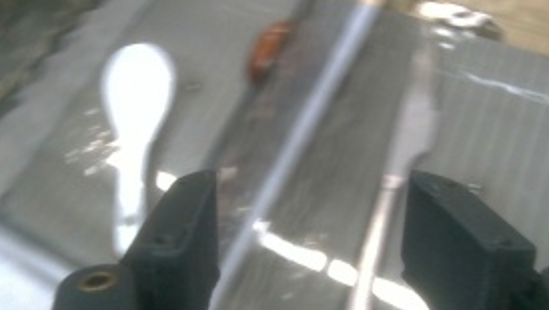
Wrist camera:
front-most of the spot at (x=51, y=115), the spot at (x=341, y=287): The spot at (x=341, y=287)
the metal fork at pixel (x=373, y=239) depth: 23.3 centimeters
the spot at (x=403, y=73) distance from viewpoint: 27.9 centimeters
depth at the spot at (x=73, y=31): 33.0 centimeters
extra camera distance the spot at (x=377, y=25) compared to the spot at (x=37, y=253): 4.3 centimeters
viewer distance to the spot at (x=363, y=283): 22.3 centimeters
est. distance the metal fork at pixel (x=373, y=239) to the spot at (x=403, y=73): 11.1 centimeters
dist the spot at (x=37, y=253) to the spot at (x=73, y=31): 16.9 centimeters
